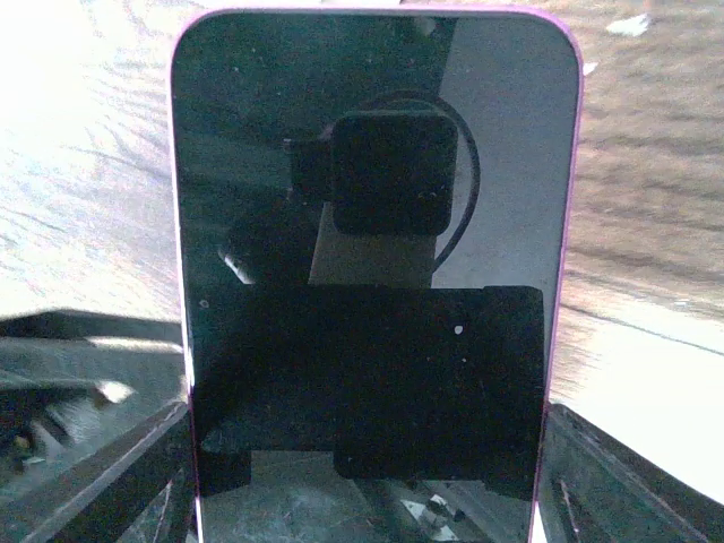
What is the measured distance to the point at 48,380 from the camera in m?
0.121

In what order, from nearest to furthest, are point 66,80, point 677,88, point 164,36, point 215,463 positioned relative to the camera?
point 215,463 < point 677,88 < point 164,36 < point 66,80

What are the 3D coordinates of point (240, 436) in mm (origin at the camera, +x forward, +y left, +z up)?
(87, 24, -33)

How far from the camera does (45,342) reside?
124 mm

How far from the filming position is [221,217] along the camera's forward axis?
0.081 m

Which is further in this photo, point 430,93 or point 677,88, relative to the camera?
point 677,88

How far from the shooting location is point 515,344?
82 millimetres

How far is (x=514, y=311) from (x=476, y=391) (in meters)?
0.017

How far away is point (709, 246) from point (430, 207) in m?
0.109

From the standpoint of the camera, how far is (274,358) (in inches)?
3.35

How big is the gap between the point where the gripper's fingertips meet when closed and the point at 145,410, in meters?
0.073

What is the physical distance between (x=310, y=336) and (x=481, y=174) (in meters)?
0.043

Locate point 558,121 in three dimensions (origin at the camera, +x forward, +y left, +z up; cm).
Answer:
(7.6, -3.4, 2.6)

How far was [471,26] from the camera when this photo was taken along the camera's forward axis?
7.2cm

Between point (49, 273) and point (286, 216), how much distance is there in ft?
1.214

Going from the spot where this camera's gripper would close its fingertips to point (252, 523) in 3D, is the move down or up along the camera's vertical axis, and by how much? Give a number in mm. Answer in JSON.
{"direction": "down", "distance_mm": 17}

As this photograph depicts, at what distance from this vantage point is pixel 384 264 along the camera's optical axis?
81mm

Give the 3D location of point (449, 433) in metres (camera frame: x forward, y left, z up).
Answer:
(0.086, -0.018, -0.032)

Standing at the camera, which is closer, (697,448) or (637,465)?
(637,465)

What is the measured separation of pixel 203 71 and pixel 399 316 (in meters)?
0.055

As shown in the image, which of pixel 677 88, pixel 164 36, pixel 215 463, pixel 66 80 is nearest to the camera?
pixel 215 463

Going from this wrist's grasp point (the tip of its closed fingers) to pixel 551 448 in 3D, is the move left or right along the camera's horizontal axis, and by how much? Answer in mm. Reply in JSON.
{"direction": "right", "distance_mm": 36}

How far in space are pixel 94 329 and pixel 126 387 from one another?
3.34 inches

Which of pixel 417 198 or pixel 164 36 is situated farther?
pixel 164 36

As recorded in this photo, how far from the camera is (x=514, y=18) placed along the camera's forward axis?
72 mm

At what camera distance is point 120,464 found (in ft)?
0.217

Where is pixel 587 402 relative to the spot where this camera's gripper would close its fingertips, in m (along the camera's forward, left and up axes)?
(0.061, -0.080, -0.012)
